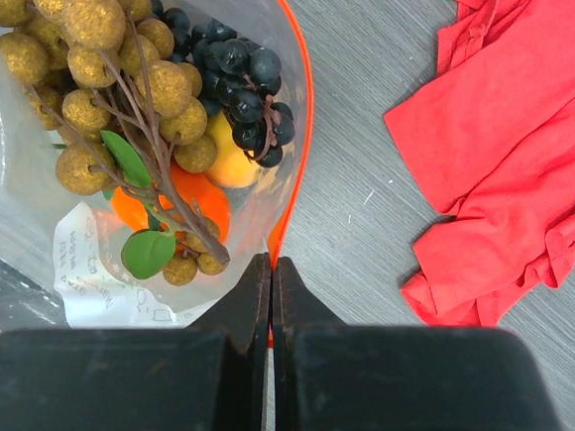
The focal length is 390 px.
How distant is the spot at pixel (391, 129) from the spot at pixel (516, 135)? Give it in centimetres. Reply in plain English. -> Measured point to point, the spot at pixel (516, 135) and the spot at pixel (391, 129) are 11.0 centimetres apart.
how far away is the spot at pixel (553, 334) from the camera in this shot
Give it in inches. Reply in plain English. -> The spot at pixel (553, 334) sits 16.4 inches from the camera.
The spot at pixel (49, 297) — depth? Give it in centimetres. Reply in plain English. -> The spot at pixel (49, 297) has a depth from the camera of 36.5 centimetres.
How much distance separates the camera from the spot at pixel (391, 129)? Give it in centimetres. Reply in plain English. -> In camera coordinates, the spot at pixel (391, 129) has a depth of 34.6 centimetres.
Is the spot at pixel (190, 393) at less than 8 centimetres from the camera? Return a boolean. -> true
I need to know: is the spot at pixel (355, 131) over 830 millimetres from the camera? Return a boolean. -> false
